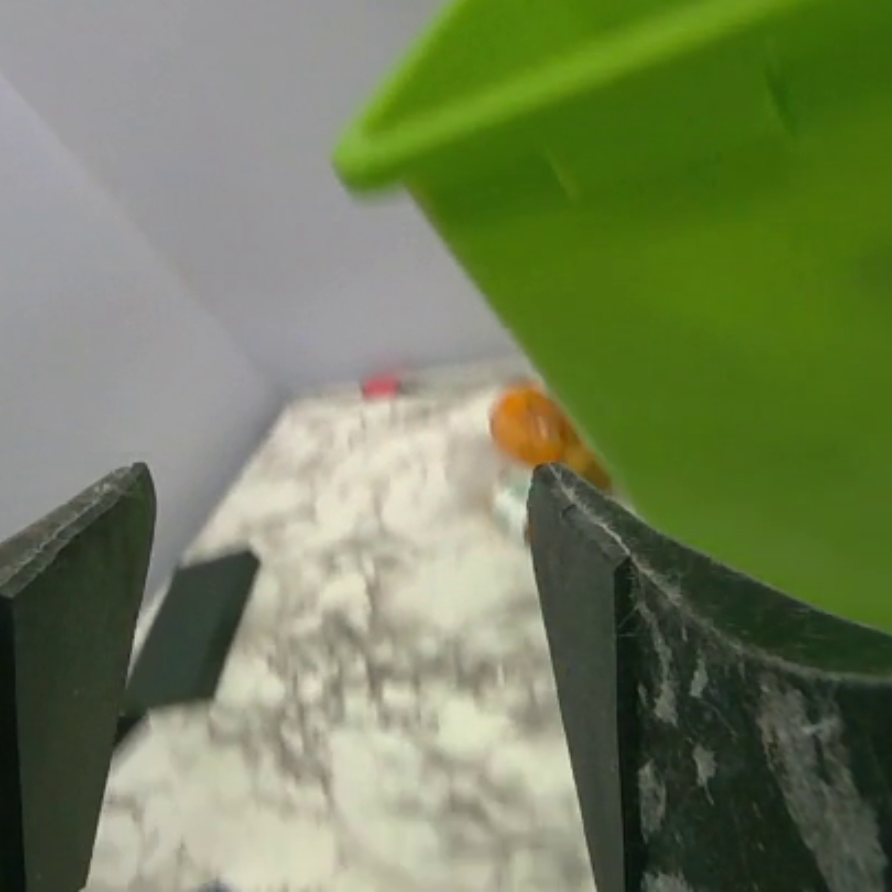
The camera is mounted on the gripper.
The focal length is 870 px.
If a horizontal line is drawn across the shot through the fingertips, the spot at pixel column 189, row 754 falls below it.
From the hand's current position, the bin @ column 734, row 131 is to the right.
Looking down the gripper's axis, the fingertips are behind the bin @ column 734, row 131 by 17 centimeters.
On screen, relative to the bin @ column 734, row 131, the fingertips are lower.
